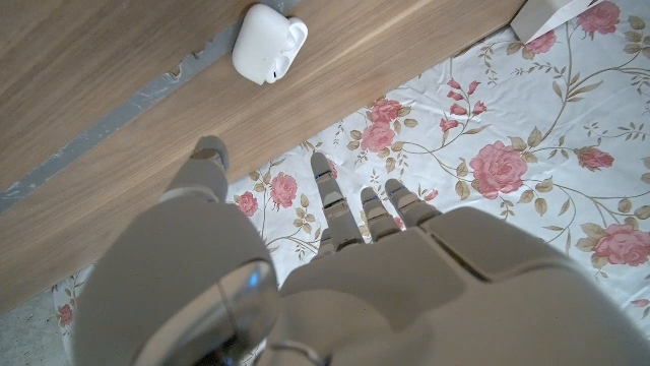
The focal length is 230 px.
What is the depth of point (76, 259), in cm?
47.3
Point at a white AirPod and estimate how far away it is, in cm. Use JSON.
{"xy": [271, 37], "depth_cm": 17.7}
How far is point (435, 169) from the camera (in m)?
0.39
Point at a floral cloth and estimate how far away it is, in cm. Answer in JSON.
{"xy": [509, 135], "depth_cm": 36.7}
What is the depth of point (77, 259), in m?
0.47
